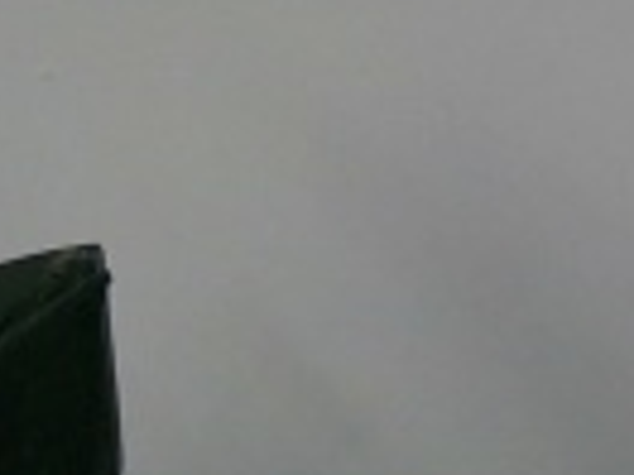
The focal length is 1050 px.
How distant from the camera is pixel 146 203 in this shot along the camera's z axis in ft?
0.59

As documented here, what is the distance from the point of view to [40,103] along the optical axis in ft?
0.64

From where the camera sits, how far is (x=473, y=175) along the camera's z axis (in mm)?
173

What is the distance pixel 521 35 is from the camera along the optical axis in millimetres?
193

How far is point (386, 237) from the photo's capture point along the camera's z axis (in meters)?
0.17

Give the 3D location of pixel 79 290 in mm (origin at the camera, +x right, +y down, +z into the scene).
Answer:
(-18, 4, 87)

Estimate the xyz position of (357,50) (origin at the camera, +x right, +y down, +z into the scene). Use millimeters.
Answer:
(8, -35, 196)

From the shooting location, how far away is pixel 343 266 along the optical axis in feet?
0.54

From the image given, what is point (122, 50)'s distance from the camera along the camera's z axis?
0.20 m

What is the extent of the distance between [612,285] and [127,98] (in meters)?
0.09

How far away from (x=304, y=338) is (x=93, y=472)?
70mm

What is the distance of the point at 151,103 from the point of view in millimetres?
193

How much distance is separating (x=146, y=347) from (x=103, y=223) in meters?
0.03

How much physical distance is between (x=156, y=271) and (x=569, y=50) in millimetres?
83

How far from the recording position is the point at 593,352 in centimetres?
14.9

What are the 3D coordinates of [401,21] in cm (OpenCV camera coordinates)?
(1.6, -4.1, 19.9)

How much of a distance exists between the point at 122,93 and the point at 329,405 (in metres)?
0.08

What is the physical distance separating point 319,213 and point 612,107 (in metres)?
0.06
